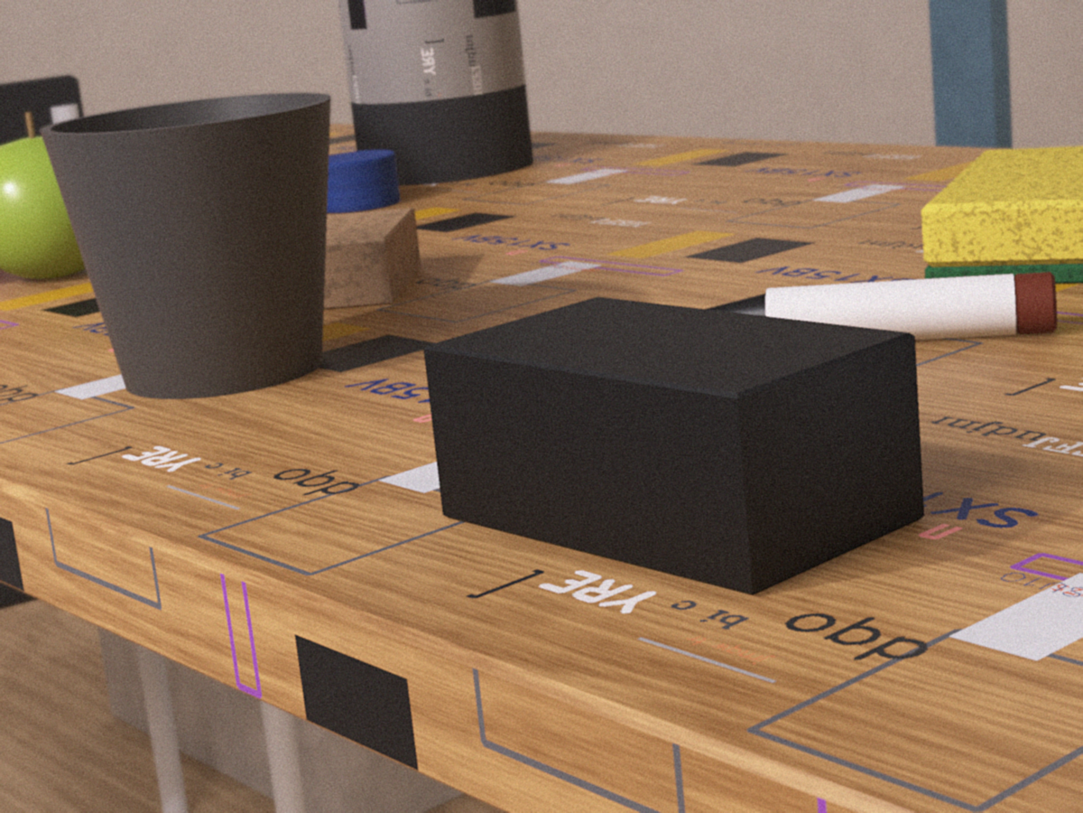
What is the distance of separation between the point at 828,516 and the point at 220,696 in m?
2.018

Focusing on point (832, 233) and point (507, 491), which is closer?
point (507, 491)

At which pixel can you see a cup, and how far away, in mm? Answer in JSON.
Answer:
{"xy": [203, 237], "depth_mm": 539}

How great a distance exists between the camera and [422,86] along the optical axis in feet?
3.063

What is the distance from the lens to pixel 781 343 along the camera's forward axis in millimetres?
384

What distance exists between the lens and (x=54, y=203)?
756mm

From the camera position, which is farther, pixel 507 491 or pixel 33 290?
pixel 33 290

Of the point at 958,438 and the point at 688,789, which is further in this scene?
the point at 958,438

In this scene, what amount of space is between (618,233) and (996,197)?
191 mm

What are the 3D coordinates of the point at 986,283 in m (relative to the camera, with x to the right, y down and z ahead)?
(0.120, -0.033, 0.529)

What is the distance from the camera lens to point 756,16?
126.04 inches

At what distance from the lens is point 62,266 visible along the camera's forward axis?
0.771 metres

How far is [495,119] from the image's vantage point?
948 mm

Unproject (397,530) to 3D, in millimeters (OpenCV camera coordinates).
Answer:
(-31, 27, 420)

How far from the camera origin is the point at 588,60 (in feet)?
10.791

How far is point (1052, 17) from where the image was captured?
3.088 meters

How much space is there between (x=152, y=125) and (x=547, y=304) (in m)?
0.137

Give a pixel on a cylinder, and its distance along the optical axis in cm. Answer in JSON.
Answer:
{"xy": [362, 181], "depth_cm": 87.6}

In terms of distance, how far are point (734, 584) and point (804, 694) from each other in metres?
0.050
